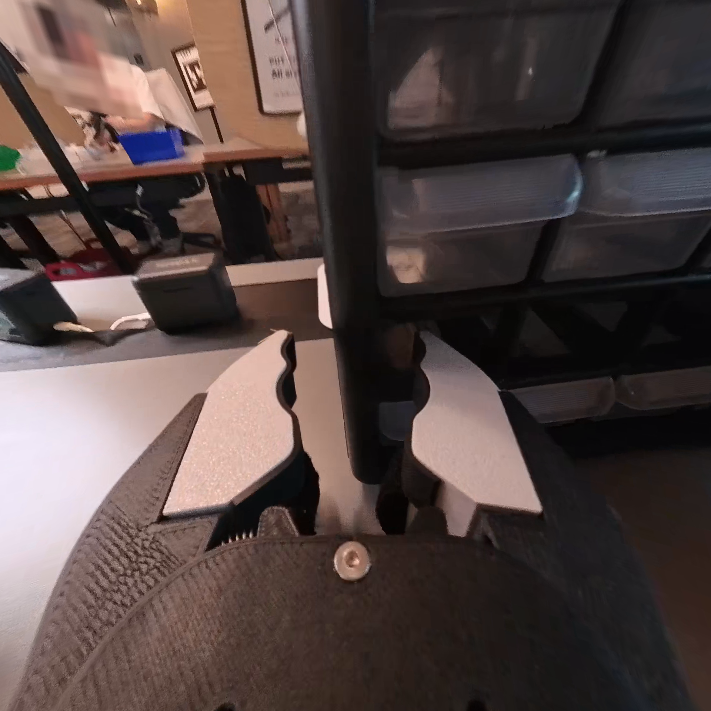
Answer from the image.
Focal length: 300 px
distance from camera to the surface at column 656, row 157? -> Around 8.2 centimeters
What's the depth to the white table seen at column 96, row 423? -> Around 21.6 centimeters
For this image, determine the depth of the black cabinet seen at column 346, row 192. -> Around 7.5 centimeters
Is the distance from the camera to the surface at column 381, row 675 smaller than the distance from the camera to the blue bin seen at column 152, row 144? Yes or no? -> Yes
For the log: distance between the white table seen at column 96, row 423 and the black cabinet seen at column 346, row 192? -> Around 25.0 centimeters
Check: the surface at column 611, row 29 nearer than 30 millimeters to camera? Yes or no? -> No
